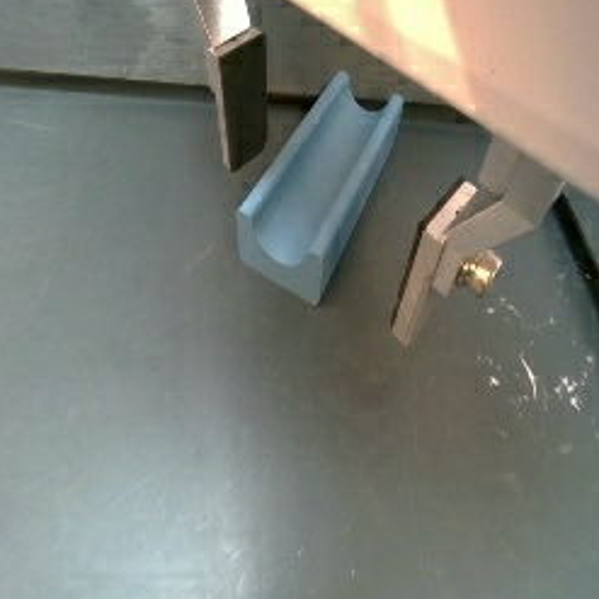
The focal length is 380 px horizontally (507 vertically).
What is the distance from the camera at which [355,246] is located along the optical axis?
0.177 m

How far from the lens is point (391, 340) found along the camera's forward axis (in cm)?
15.3

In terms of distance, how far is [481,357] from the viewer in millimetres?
153

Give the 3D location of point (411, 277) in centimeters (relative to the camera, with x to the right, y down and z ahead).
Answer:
(3.3, -0.5, 11.3)

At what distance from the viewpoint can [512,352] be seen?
15.5 cm

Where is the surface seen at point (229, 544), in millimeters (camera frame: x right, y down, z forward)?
(-21, 56, 114)

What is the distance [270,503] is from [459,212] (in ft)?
0.285

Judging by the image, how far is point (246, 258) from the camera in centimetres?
16.4

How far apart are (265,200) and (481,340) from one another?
9.9 cm

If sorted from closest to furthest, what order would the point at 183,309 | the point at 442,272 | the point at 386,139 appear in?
the point at 442,272 < the point at 183,309 < the point at 386,139

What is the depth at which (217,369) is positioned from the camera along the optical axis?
0.466 feet

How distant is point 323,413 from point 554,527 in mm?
79

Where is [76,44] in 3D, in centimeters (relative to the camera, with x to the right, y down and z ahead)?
(-12.7, -10.9, 21.2)

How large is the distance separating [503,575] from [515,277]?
99 millimetres

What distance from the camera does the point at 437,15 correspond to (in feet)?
0.218

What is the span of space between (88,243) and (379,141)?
0.450 feet

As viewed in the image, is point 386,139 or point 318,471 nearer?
point 318,471

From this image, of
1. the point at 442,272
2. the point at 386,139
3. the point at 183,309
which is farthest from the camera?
the point at 386,139

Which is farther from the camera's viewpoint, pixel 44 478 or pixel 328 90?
pixel 328 90

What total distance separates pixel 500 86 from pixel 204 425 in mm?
112

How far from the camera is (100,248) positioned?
0.544ft

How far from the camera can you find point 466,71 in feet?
0.219

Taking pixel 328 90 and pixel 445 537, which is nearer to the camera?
pixel 445 537
